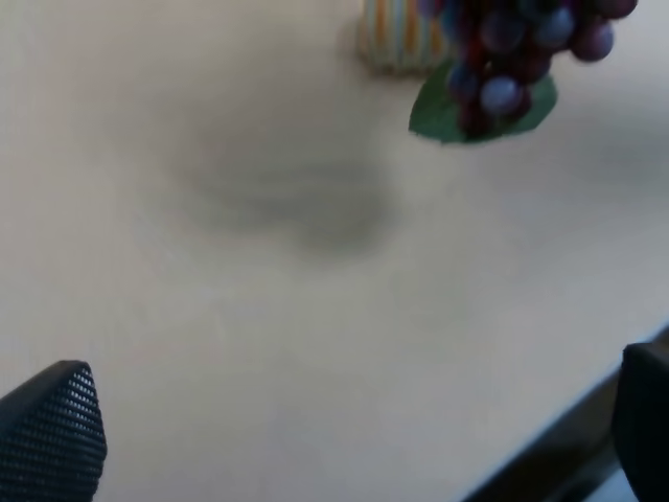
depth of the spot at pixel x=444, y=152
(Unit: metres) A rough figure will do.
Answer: 0.43 metres.
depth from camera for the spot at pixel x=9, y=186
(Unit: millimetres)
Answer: 409 millimetres.
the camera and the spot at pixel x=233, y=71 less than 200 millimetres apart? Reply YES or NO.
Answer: NO.
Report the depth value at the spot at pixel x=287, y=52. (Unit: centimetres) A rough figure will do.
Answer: 46 centimetres.
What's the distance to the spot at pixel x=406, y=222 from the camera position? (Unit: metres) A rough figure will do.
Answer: 0.41 metres.
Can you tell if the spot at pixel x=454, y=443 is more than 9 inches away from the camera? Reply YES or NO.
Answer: YES.
